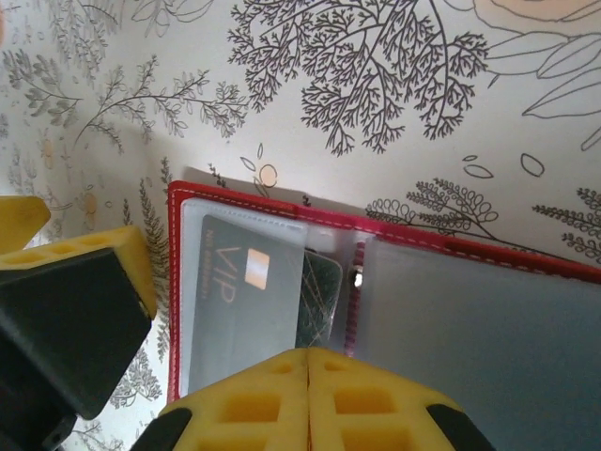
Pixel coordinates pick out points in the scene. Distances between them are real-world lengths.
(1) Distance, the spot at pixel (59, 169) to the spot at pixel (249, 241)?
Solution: roughly 16.0 centimetres
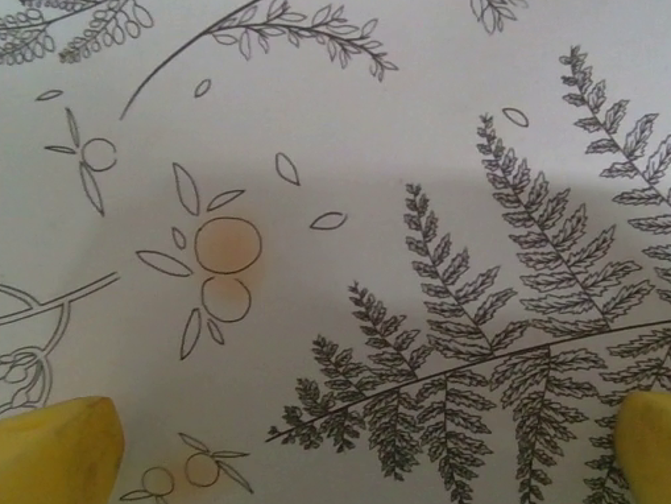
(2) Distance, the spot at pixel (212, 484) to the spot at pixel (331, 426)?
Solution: roughly 2.6 centimetres
